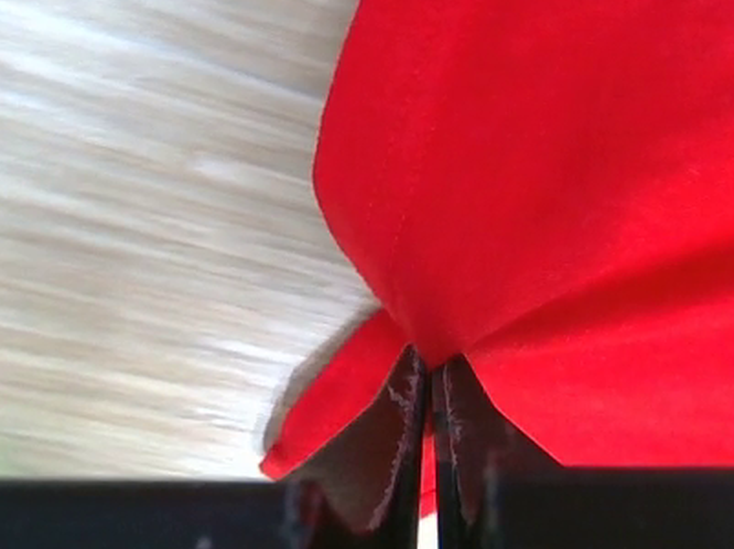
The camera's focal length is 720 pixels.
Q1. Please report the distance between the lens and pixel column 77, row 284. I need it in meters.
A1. 0.164 m.

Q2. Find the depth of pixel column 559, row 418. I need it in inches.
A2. 7.1 in.

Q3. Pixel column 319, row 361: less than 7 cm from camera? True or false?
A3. False.

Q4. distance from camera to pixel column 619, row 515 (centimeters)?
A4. 3.2 cm.

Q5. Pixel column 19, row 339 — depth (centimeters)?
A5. 17.2 cm.

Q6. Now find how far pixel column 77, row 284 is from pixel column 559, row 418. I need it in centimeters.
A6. 11.8 cm.

